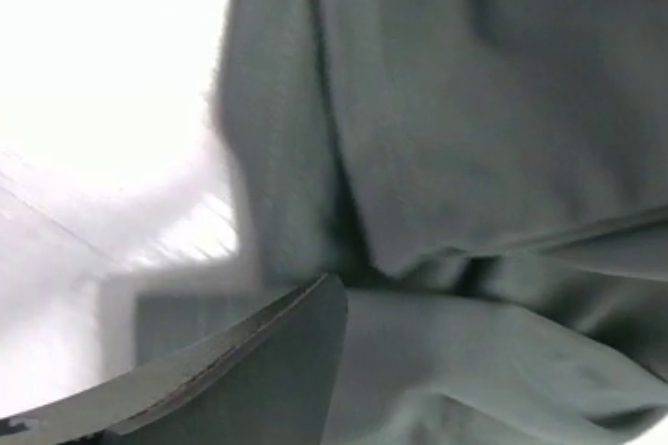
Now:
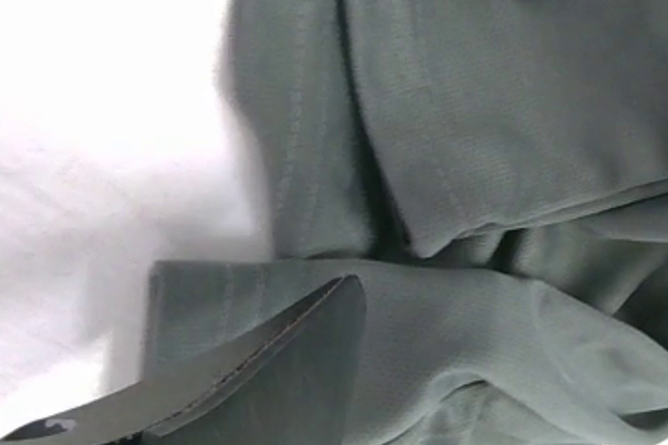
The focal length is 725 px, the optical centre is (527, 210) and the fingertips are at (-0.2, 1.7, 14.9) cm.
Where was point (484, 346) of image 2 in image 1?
[458, 362]
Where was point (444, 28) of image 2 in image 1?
[416, 71]
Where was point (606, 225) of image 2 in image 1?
[571, 257]
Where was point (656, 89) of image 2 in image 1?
[614, 130]
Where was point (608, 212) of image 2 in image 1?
[573, 244]
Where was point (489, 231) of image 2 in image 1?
[458, 257]
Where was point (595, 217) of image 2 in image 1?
[560, 249]
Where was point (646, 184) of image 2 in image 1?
[608, 219]
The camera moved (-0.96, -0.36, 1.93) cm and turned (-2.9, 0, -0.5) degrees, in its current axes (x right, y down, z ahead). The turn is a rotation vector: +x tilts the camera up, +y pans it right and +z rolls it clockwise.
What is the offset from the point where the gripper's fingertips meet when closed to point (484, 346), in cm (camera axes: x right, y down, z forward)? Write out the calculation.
In image 1: (458, 362)
Lens distortion: small
Corrected for the turn = (458, 362) rotated by (2.9, 0, 0.5) degrees = (457, 323)
Shift in x = 457 - 484 = -27 px
Pixels from centre = 457 - 527 = -70 px
Depth = (focal length * move right - pixels from centre * move ahead) / shift = (725 * (-0.96) - (-70) * 1.93) / (-27) = (-696 - (-135.1)) / (-27) = -560.9 / (-27) = 20.8 cm
Right of the camera = (x - centre x) * depth / focal length = (484 - 527) * 20.8 / 725 = -1.2 cm
Down from the camera = (y - centre y) * depth / focal length = (346 - 210) * 20.8 / 725 = 3.9 cm
From the fingertips = (right, down, depth) - fingertips = (-1.2, 3.9, 20.8) - (-0.2, 1.7, 14.9) = (-1.0, 2.2, 5.9) cm
Between the fingers? no
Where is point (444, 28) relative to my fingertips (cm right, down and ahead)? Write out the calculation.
In image 1: (416, 71)
Lens distortion: small
Corrected for the turn = (416, 71) rotated by (2.9, 0, 0.5) degrees = (416, 32)
Shift in x = 416 - 444 = -28 px
Pixels from centre = 416 - 527 = -111 px
Depth = (focal length * move right - pixels from centre * move ahead) / shift = (725 * (-0.96) - (-111) * 1.93) / (-28) = (-696 - (-214.23)) / (-28) = -481.77 / (-28) = 17.2 cm
Right of the camera = (x - centre x) * depth / focal length = (444 - 527) * 17.2 / 725 = -2.0 cm
Down from the camera = (y - centre y) * depth / focal length = (28 - 210) * 17.2 / 725 = -4.3 cm
From the fingertips = (right, down, depth) - fingertips = (-2.0, -4.3, 17.2) - (-0.2, 1.7, 14.9) = (-1.8, -6.0, 2.3) cm
Between the fingers? no
